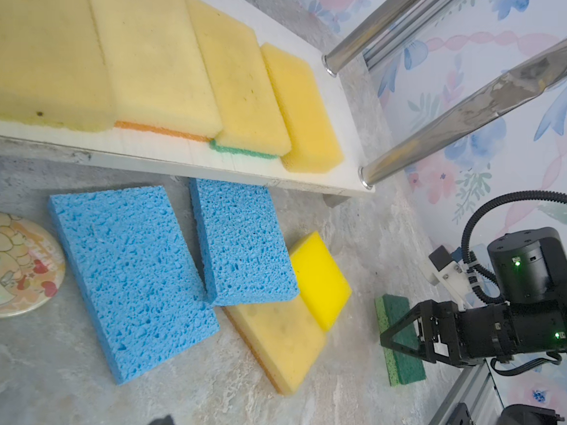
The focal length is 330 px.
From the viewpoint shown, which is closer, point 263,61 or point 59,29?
point 59,29

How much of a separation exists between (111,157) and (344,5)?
655mm

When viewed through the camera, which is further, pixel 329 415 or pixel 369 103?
pixel 369 103

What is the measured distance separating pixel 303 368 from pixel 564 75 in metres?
0.35

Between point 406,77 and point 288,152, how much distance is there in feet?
2.14

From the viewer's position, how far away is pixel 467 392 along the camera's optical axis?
54.1 cm

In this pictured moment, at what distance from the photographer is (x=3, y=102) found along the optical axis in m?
0.17

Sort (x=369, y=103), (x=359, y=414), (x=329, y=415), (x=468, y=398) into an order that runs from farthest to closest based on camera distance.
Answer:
(x=369, y=103) > (x=468, y=398) > (x=359, y=414) > (x=329, y=415)

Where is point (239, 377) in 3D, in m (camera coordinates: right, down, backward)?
(-0.036, 0.132, -0.275)

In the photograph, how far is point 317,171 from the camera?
1.130 ft

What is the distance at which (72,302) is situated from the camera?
0.23 m

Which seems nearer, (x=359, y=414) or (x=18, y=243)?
(x=18, y=243)

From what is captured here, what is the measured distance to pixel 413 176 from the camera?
0.80m

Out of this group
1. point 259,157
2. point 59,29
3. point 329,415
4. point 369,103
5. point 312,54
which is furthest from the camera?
point 369,103

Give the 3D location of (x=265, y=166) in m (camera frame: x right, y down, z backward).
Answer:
(-0.014, -0.037, -0.301)

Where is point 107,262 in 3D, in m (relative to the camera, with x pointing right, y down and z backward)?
(-0.114, 0.033, -0.236)

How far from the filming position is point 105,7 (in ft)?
0.74

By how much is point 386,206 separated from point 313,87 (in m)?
0.31

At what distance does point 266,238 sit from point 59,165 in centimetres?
15.6

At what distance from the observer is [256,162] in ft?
0.96

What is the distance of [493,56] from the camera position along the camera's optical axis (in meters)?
0.68

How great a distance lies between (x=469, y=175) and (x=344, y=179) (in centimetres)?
46.8

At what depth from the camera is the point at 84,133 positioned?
8.00 inches
